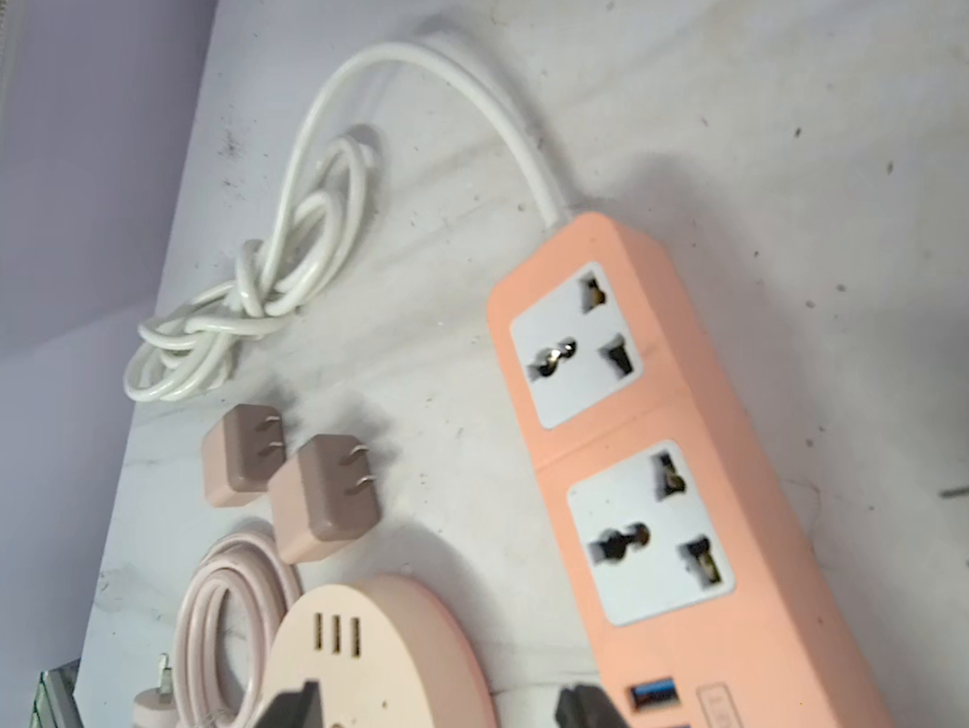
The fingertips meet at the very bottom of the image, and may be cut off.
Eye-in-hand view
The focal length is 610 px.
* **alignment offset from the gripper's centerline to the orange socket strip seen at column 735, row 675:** right: 6.5 cm, then down: 2.5 cm
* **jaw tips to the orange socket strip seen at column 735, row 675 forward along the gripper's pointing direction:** 2.9 cm
